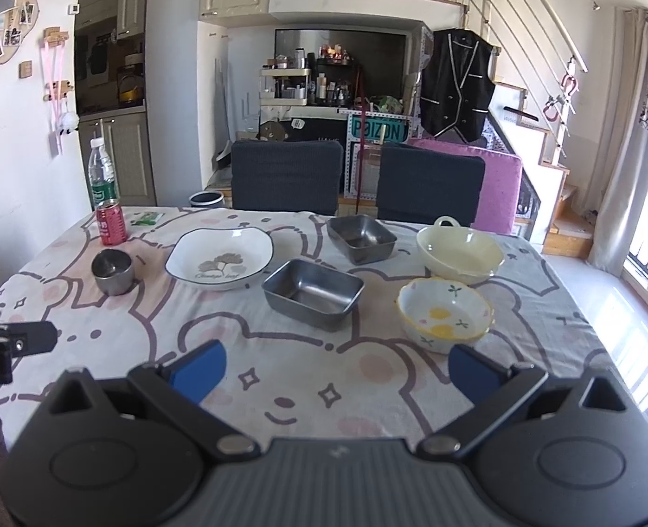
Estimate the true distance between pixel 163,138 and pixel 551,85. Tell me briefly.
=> Close to 2.77 m.
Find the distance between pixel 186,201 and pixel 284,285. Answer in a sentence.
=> My estimate is 2.23 m.
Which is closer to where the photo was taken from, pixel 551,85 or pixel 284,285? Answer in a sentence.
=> The closer one is pixel 284,285.
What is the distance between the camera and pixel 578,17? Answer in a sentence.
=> Its depth is about 1.77 m.
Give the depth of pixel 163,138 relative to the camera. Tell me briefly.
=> Close to 2.21 m.
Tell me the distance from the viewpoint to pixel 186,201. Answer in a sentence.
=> It's 2.46 m away.
